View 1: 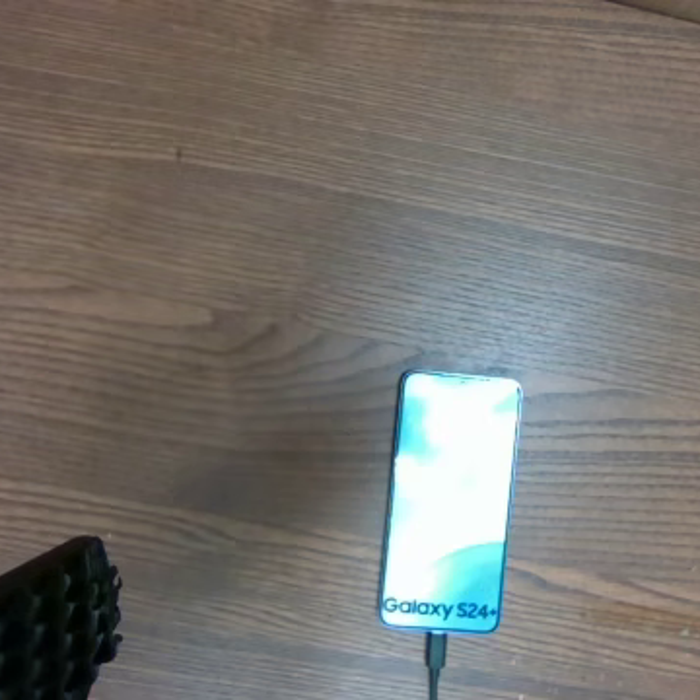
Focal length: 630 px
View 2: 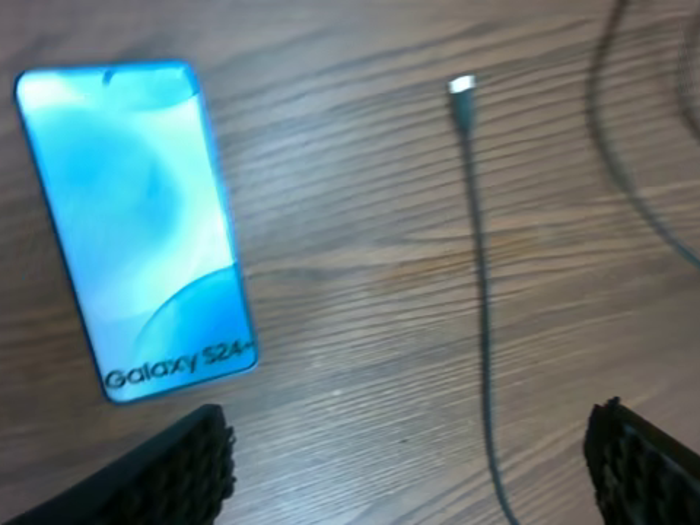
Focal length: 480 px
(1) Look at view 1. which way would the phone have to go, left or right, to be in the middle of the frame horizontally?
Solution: left
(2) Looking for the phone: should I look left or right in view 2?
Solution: left
